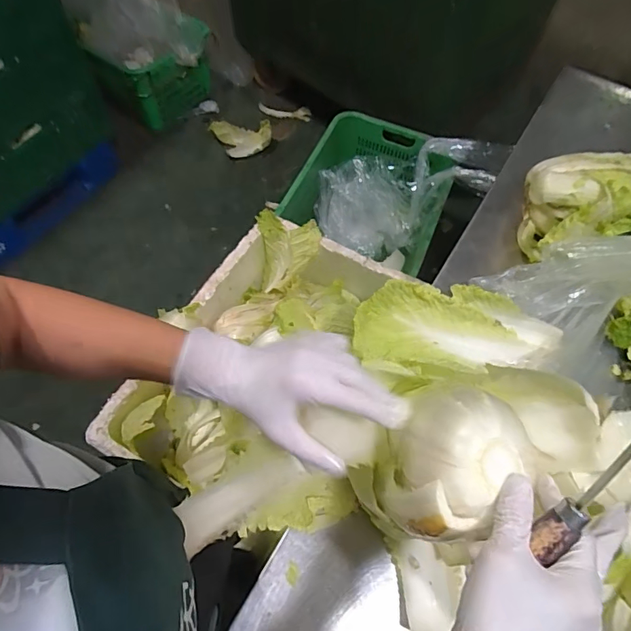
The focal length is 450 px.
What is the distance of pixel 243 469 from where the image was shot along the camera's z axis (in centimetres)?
47.3

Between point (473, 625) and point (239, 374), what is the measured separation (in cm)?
22.4

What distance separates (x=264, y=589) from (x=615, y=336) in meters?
0.552

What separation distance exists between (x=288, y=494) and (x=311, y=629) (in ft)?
0.431

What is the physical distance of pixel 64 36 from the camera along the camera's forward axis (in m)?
1.305

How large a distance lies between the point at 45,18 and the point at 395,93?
50.18 inches

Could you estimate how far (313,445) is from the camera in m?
0.338

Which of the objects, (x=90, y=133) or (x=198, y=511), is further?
(x=90, y=133)

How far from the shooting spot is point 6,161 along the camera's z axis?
1394mm

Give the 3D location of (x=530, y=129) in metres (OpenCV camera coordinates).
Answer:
(0.403, -0.350, 0.841)

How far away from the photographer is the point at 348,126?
1445 mm

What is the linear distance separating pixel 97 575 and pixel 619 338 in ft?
2.167

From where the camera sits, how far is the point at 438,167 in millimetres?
1415

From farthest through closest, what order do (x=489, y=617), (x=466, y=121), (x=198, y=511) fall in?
(x=466, y=121) > (x=198, y=511) > (x=489, y=617)

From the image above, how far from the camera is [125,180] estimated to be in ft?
5.394

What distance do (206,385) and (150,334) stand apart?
0.212 ft

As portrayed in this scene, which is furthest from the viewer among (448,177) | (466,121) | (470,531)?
(466,121)

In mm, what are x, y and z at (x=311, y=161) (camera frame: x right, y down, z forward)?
(-13, -459, 1337)

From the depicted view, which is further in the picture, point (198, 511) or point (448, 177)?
point (448, 177)

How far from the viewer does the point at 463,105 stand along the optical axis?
1.820 m

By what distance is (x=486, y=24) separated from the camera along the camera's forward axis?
155.8 cm

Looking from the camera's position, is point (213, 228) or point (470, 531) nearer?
point (470, 531)

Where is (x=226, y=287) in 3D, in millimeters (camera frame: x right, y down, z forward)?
(-185, -58, 928)
